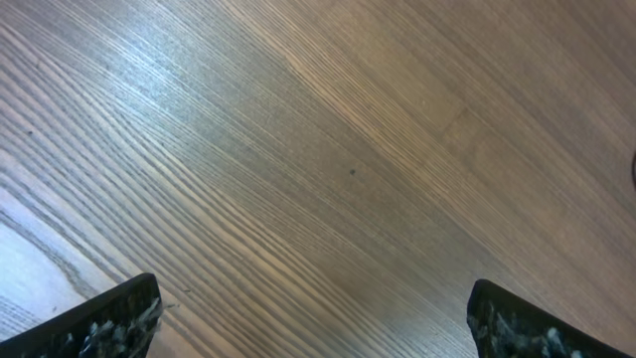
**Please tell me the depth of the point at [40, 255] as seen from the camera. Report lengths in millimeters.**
234 mm

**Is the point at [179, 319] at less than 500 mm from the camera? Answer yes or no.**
Yes

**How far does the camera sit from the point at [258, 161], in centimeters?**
27.6 cm

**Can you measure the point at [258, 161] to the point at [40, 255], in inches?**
6.9 in

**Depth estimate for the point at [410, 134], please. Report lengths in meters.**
0.314 m

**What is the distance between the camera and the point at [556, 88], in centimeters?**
36.3 cm

